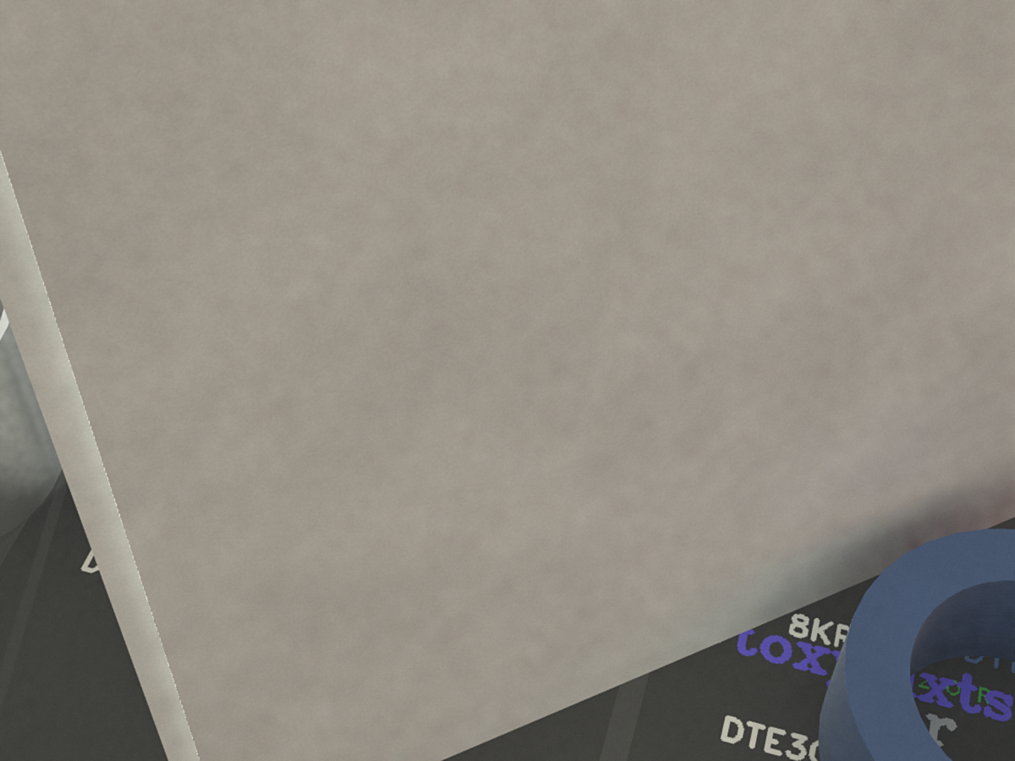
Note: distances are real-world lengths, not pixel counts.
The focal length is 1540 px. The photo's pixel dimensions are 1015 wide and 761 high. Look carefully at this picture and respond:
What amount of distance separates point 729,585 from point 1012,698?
0.105m

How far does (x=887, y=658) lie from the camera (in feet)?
1.524

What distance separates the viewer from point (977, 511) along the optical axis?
538 millimetres

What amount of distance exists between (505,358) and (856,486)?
6.81 inches

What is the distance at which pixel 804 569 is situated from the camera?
20.05 inches

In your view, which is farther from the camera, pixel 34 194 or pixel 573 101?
pixel 573 101

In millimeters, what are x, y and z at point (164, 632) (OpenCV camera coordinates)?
(-83, 61, 373)

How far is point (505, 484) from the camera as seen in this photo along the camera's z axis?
391 millimetres

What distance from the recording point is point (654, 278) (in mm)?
355

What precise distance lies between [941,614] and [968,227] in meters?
0.144

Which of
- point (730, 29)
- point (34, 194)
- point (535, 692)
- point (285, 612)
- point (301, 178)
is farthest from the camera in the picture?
point (535, 692)

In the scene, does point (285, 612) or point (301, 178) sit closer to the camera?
point (301, 178)

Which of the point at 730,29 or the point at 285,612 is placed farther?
the point at 285,612

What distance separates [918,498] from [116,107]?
0.333 meters

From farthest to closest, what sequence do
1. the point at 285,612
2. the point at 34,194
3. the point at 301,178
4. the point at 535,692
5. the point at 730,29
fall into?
1. the point at 535,692
2. the point at 285,612
3. the point at 730,29
4. the point at 301,178
5. the point at 34,194

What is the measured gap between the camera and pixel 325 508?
365mm

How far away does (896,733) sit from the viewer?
449 mm

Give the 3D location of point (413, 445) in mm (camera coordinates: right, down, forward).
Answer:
(-22, 15, 362)

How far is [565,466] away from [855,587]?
182mm

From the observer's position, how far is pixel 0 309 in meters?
0.548

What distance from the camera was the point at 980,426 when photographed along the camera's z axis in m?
0.489

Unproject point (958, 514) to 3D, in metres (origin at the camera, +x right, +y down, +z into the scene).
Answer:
(0.156, 0.046, 0.532)

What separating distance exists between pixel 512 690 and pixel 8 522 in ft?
0.640
